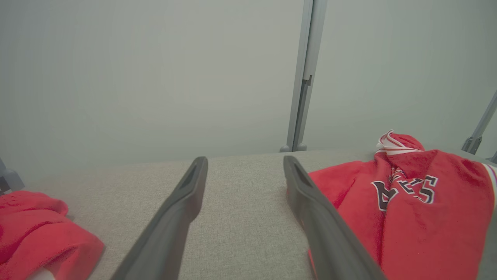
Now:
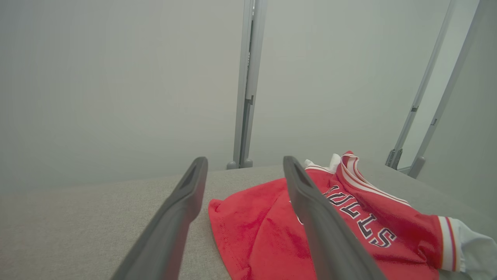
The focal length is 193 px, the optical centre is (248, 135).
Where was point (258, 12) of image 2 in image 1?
out of view
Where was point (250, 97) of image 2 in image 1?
[308, 77]
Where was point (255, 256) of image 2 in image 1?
hidden
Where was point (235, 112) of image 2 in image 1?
[291, 93]
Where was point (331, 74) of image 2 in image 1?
[402, 49]
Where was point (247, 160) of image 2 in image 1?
[300, 144]
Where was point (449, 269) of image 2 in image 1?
out of view
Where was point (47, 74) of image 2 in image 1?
[123, 61]
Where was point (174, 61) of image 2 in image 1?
[233, 43]
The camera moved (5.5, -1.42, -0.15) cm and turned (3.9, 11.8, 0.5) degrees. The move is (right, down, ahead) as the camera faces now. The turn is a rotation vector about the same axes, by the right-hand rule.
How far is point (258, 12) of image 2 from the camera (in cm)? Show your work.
Match in image 1: out of view, so can't triangulate
Depth by eye ≈ 60.8 cm
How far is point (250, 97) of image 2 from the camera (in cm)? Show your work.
Match in image 1: (308, 77)
Lens distortion: small
Without the rotation = (308, 77) rotated by (-3.9, -11.8, -0.5) degrees = (265, 93)
Shift in x = 265 − 250 = 15 px
Pixels from centre = 265 − 248 = 17 px
Depth = (focal length × move right − pixels from centre × move ahead) ÷ shift = (193 × 5.5 − 17 × (-0.15)) ÷ 15 = (1061.5 − (-2.55)) ÷ 15 = 1064.05 ÷ 15 = 70.9 cm
